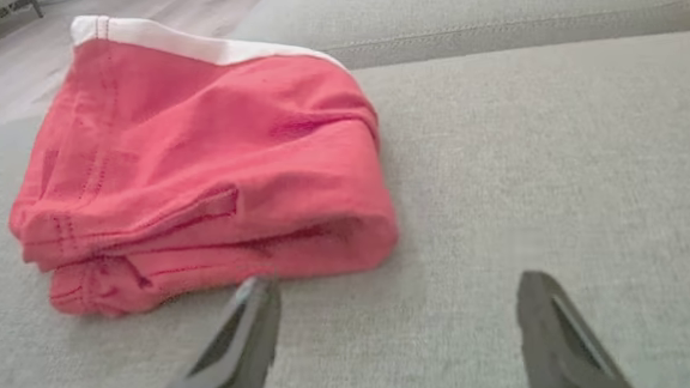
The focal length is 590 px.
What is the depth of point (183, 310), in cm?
22.9
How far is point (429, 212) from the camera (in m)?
0.252
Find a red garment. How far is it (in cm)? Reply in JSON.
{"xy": [211, 212], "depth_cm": 21.1}
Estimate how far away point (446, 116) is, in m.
0.324
